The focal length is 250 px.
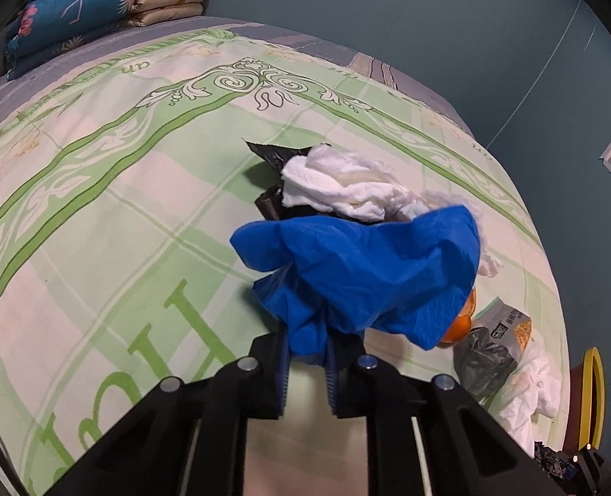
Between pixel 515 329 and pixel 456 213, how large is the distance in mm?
116

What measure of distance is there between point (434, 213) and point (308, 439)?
0.379 feet

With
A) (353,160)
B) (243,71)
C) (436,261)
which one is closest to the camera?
(436,261)

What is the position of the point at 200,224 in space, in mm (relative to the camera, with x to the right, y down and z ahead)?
(-68, -16, 155)

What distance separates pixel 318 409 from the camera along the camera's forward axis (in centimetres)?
10.8

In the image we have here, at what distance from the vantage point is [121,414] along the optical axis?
74 millimetres

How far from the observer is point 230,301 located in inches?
5.18

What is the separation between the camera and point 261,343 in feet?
0.295

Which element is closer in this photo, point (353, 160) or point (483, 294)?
point (353, 160)

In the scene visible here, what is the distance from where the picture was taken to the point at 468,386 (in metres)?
0.130

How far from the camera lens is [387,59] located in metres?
1.085

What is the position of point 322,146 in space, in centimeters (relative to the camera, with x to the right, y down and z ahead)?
(1.0, -5.7, 13.3)

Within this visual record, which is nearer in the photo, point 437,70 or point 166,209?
point 166,209

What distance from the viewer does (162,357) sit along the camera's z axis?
100 millimetres

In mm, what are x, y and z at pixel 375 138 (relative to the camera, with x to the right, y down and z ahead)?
(91, -142, 297)

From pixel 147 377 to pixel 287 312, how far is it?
7.7 centimetres

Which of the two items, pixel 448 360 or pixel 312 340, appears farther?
pixel 448 360

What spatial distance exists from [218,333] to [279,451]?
0.067 meters

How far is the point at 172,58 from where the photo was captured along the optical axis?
1.000 feet

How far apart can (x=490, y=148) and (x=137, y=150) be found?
1.727 metres

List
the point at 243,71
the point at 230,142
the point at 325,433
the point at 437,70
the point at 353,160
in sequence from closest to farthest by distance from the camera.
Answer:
the point at 325,433 → the point at 353,160 → the point at 230,142 → the point at 243,71 → the point at 437,70

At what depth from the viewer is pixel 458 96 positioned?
1072 mm

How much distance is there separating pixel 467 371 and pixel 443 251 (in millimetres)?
121
